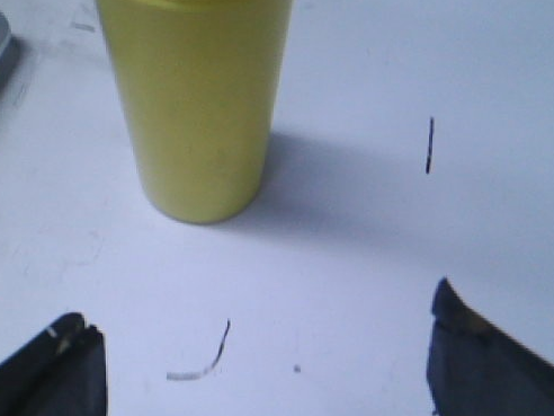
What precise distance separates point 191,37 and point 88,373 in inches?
3.69

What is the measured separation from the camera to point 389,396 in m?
0.246

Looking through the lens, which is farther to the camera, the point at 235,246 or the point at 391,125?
the point at 391,125

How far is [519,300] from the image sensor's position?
0.274m

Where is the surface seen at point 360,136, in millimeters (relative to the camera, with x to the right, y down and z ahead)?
(46, -39, 307)

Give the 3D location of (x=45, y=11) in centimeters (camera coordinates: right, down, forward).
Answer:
(-13.7, -11.6, 32.2)

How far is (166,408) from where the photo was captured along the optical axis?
23.3 cm

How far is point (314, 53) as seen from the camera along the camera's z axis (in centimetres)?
33.1

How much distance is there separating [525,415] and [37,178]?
249mm

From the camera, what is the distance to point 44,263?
25.4cm

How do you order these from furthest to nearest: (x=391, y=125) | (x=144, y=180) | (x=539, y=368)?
(x=391, y=125) > (x=144, y=180) > (x=539, y=368)

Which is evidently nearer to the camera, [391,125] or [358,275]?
[358,275]

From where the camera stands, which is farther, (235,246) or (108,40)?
(235,246)

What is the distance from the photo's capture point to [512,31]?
1.167ft

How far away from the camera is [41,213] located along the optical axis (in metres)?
0.264

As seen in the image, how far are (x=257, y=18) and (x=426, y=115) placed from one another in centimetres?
18.5

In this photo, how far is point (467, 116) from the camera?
321 millimetres

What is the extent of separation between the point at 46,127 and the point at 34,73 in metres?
0.037

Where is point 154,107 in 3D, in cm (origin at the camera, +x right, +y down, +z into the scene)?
(-4.2, -3.4, 18.8)

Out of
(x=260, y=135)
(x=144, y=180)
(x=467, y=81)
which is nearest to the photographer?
(x=260, y=135)

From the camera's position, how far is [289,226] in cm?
27.8

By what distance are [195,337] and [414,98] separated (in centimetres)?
18.3

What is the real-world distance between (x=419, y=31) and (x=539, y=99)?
81 millimetres
